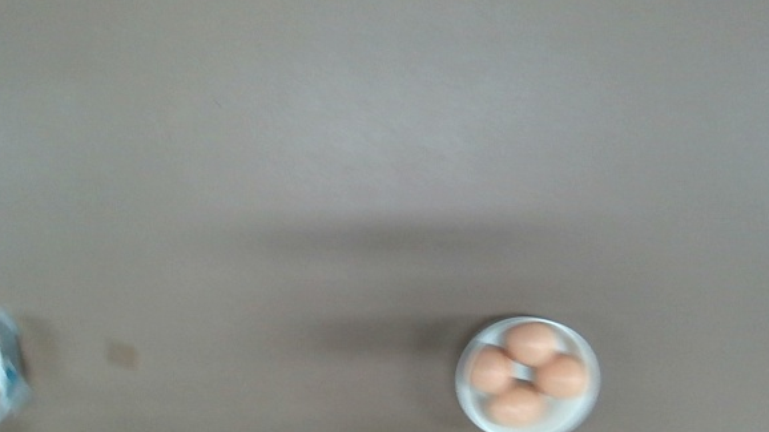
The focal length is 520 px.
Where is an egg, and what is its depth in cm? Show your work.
Pixel: (530, 342)
Edge pixels: (504, 344), (558, 344)
Apparent size = 558 - 504 = 54 px
Physical size: about 4.7 cm
Distance = focal length * physical size / apparent size = 520 * 4.7 / 54 = 45.3 cm
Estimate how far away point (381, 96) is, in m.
0.453
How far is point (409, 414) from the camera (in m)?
0.520
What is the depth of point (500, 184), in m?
0.468
